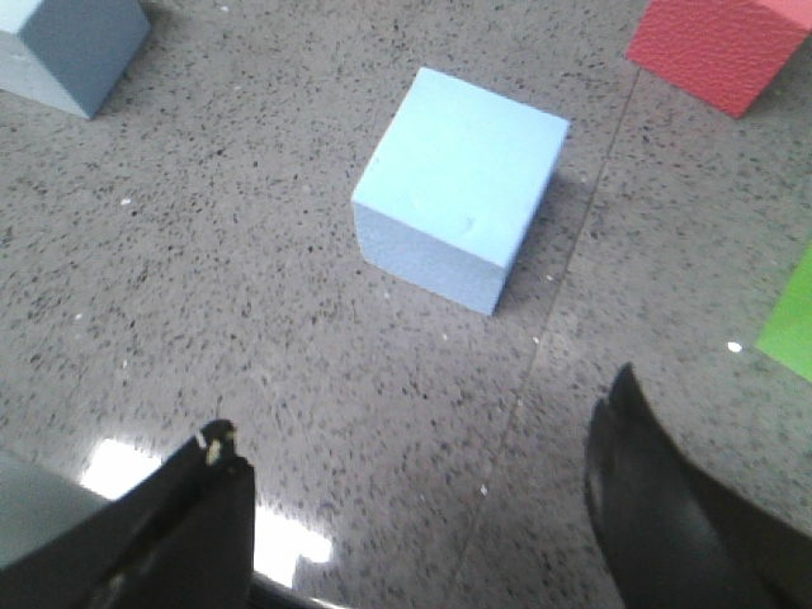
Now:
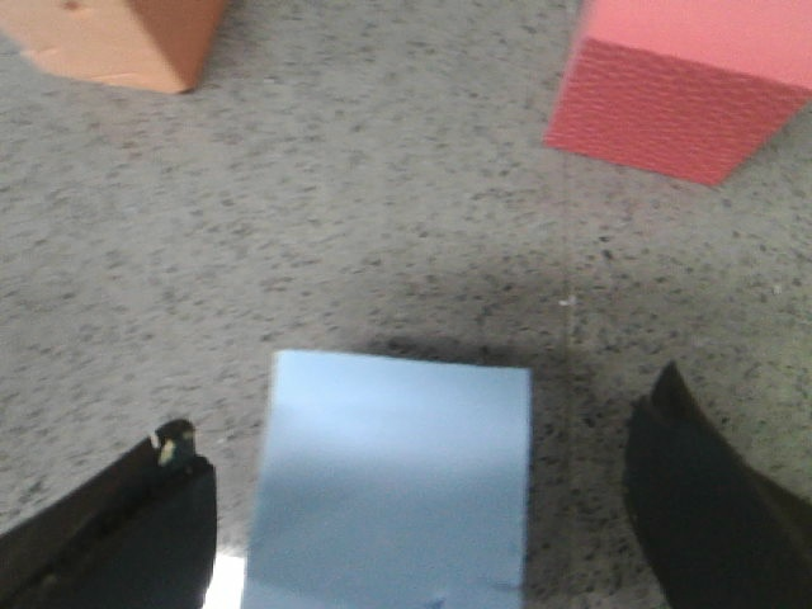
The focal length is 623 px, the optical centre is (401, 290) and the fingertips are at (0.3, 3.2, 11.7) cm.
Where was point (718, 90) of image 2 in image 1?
[749, 19]
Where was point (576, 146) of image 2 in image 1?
[648, 61]
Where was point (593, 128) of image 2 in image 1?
[661, 45]
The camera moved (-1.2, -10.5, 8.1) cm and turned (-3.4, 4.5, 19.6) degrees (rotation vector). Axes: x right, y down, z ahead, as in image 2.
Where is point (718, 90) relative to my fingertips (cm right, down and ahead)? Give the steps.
Match in image 1: (749, 19)
Lens distortion: small
With the camera's turn undone = (749, 19) rotated by (3.4, -4.5, -19.6) degrees = (583, -110)
Disparity in y = -110 − 90 = -200 px
Pixels from centre = -110 − 290 = -400 px
Depth = (focal length × move down − pixels from centre × move ahead) ÷ disparity = (623 × (-10.5) − (-400) × 8.1) ÷ (-200) = (-6541.5 − (-3240)) ÷ (-200) = -3301.5 ÷ (-200) = 16.5 cm
Right of the camera = (x − centre x) × depth ÷ focal length = (718 − 401) × 16.5 ÷ 623 = 8.4 cm
Down from the camera = (y − centre y) × depth ÷ focal length = (90 − 290) × 16.5 ÷ 623 = -5.3 cm
From the fingertips = (right, down, depth) − fingertips = (8.4, -5.3, 16.5) − (0.3, 3.2, 11.7) = (8.1, -8.5, 4.8) cm
If I closed now, would that point be between the fingertips? no
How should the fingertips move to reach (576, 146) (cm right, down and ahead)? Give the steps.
Match in image 1: (648, 61)
Lens distortion: small
With the camera's turn undone = (648, 61) rotated by (3.4, -4.5, -19.6) degrees = (503, -38)
Disparity in y = -38 − 146 = -184 px
Pixels from centre = -38 − 290 = -328 px
Depth = (focal length × move down − pixels from centre × move ahead) ÷ disparity = (623 × (-10.5) − (-328) × 8.1) ÷ (-184) = (-6541.5 − (-2656.8)) ÷ (-184) = -3884.7 ÷ (-184) = 21.1 cm
Right of the camera = (x − centre x) × depth ÷ focal length = (576 − 401) × 21.1 ÷ 623 = 5.9 cm
Down from the camera = (y − centre y) × depth ÷ focal length = (146 − 290) × 21.1 ÷ 623 = -4.9 cm
From the fingertips = (right, down, depth) − fingertips = (5.9, -4.9, 21.1) − (0.3, 3.2, 11.7) = (5.6, -8.1, 9.4) cm
If I closed now, would that point be between the fingertips? no
